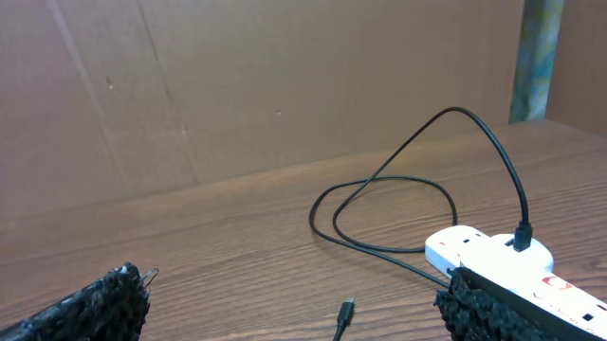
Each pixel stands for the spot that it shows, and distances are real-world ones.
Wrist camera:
| distance pixel (x=325, y=38) to pixel (x=302, y=152) | 22.3 centimetres. |
| distance pixel (x=162, y=206) to pixel (x=380, y=98) | 46.7 centimetres. |
| distance pixel (x=383, y=62) to pixel (x=207, y=222) | 42.9 centimetres. |
| depth at pixel (x=430, y=32) | 56.4 centimetres. |
| pixel (x=302, y=152) depth from viewpoint | 63.7 centimetres. |
| pixel (x=383, y=62) depth | 57.9 centimetres. |
